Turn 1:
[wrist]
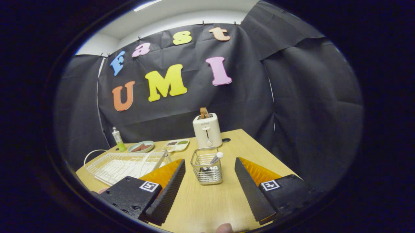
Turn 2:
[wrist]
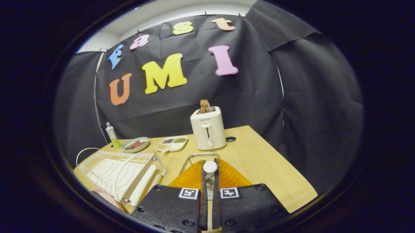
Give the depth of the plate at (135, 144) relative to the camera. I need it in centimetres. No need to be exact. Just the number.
51
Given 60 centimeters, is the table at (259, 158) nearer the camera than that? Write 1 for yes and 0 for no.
1
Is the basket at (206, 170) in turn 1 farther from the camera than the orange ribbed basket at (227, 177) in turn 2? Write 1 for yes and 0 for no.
1
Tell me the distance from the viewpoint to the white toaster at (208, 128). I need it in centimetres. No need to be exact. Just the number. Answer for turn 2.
37
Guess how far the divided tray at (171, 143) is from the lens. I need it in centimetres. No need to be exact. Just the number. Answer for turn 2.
50
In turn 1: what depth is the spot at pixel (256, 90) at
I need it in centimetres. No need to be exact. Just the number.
81
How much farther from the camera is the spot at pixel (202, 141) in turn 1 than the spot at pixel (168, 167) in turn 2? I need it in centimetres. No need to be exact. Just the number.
18
